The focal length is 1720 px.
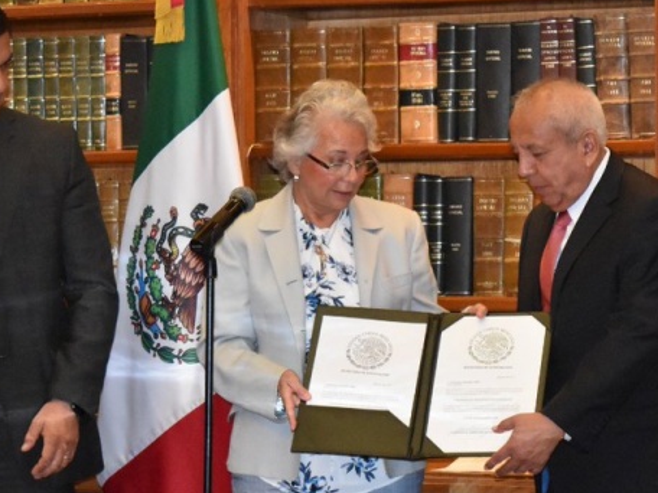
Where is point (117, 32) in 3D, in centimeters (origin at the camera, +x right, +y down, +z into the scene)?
(-61, -62, 500)

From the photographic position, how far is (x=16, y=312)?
3488 millimetres

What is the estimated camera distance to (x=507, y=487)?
432 centimetres

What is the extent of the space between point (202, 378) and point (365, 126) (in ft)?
3.11

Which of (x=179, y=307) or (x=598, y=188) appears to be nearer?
(x=598, y=188)

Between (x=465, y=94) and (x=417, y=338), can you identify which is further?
(x=465, y=94)

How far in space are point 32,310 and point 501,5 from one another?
182 centimetres

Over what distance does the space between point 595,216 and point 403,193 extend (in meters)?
1.19

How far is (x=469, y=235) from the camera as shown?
14.8 ft

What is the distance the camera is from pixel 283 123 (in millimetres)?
3533

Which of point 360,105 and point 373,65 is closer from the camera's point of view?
point 360,105

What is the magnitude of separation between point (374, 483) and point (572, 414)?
17.1 inches

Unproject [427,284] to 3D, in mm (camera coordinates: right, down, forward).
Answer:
(210, 81, 3648)

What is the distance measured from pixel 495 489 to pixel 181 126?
1202mm

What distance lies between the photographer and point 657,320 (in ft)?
10.9

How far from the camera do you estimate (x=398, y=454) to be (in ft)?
10.9

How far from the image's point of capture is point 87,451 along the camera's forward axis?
140 inches

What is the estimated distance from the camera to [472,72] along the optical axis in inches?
178

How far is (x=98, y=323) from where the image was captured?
3530 millimetres

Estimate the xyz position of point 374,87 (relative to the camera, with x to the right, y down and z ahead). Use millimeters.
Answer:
(121, -424, 4578)

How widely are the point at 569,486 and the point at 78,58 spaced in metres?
2.11
